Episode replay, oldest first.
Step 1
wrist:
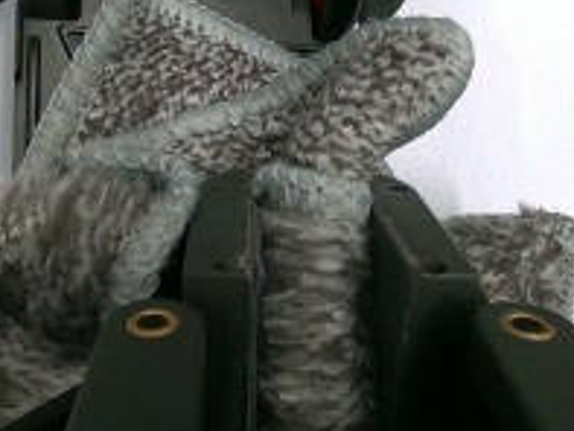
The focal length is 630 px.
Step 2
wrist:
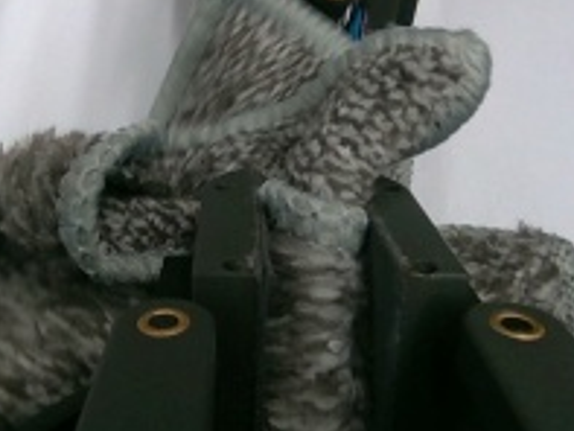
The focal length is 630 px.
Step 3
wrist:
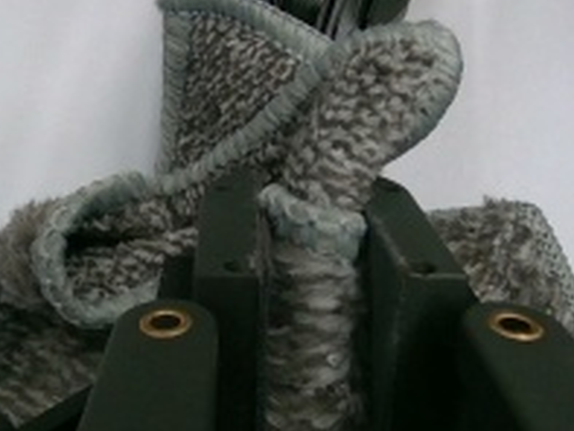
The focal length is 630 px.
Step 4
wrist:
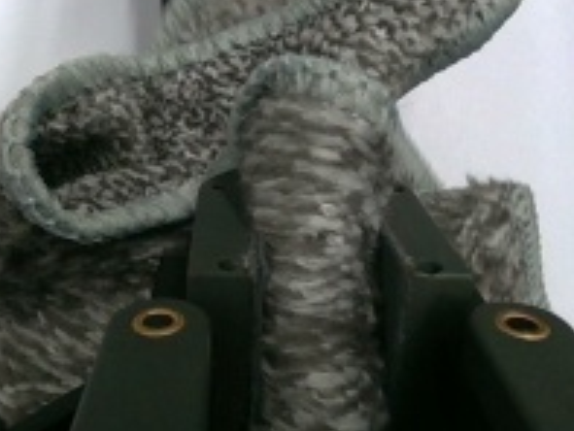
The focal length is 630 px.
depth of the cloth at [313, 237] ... 8.9 cm
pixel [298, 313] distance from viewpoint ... 8.6 cm
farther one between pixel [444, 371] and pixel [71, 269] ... pixel [71, 269]
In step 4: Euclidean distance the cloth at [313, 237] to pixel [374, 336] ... 1.6 cm
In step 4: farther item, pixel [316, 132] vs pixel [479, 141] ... pixel [479, 141]
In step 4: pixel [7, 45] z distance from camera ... 19.4 cm
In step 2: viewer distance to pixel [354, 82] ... 10.4 cm
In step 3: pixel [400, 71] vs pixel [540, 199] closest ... pixel [400, 71]
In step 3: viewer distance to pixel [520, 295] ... 10.8 cm
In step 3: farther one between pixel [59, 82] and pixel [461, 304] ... pixel [59, 82]
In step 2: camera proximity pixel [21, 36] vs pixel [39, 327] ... pixel [39, 327]
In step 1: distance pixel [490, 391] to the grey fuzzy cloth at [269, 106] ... 5.1 cm
